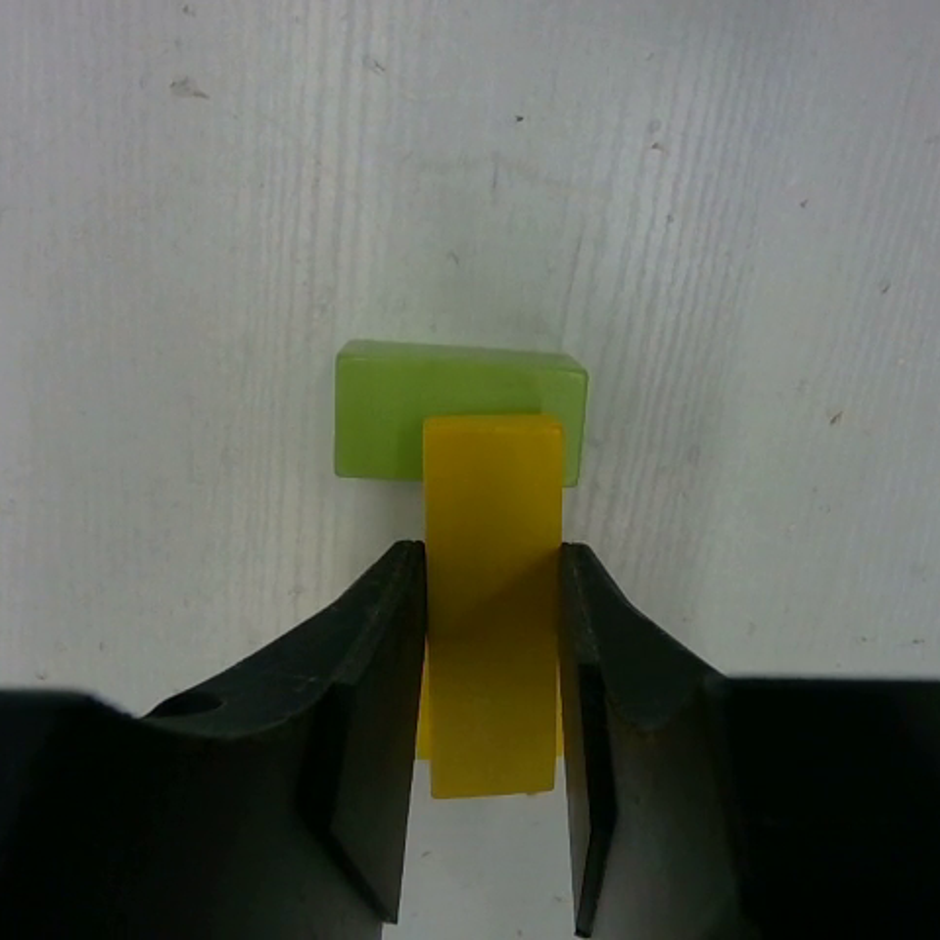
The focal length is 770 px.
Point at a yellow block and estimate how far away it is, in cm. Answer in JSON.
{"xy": [490, 469], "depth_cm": 14.3}
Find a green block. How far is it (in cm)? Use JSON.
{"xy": [394, 386], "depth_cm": 15.1}
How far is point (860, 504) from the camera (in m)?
0.204
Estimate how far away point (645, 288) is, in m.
0.185
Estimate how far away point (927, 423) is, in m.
0.201
